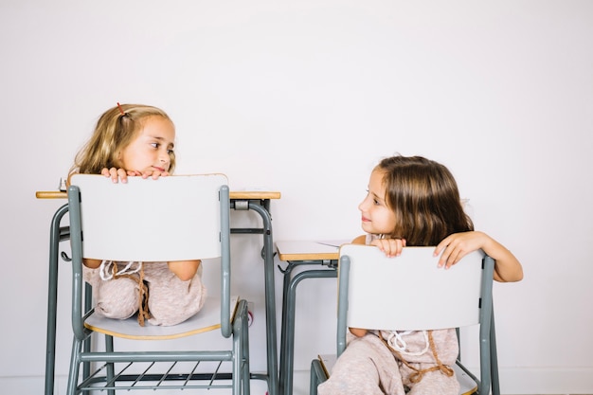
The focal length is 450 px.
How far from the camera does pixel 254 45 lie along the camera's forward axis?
1.96 m

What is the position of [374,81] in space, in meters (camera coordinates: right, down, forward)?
(0.35, -0.51, 2.02)

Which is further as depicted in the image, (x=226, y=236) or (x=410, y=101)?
(x=410, y=101)

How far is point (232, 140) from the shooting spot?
196cm

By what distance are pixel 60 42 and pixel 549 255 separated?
93.1 inches

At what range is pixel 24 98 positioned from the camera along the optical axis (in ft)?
6.19

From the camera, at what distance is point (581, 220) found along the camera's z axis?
2.11 m

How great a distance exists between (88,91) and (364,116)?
1.18m

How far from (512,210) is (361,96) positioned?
0.87 metres

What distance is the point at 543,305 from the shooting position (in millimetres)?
2127

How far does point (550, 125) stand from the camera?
2.08 m

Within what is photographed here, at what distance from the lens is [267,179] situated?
1.98 m

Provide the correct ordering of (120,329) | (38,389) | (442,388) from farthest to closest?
(38,389)
(120,329)
(442,388)

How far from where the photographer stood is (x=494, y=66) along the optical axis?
6.77ft

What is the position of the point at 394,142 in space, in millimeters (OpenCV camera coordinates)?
(437, -245, 2020)

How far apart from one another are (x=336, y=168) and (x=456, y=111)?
604 millimetres

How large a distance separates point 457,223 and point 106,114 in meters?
1.14

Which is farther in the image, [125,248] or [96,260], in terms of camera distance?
[96,260]

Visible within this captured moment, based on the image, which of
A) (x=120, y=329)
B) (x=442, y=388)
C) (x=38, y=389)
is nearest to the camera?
(x=442, y=388)

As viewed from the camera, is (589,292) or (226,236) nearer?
(226,236)

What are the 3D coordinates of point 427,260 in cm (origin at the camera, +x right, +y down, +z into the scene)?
(25, 12, 87)

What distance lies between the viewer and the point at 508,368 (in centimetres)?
212

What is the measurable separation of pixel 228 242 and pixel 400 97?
4.16 feet
